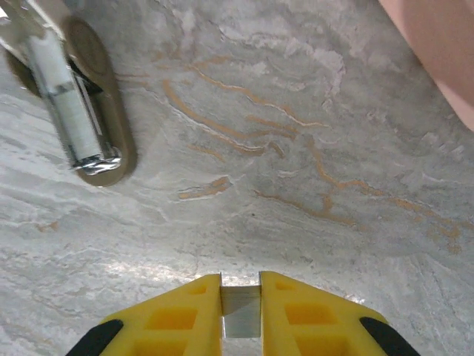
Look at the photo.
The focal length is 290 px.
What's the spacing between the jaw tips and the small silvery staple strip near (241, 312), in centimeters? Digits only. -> 0.8
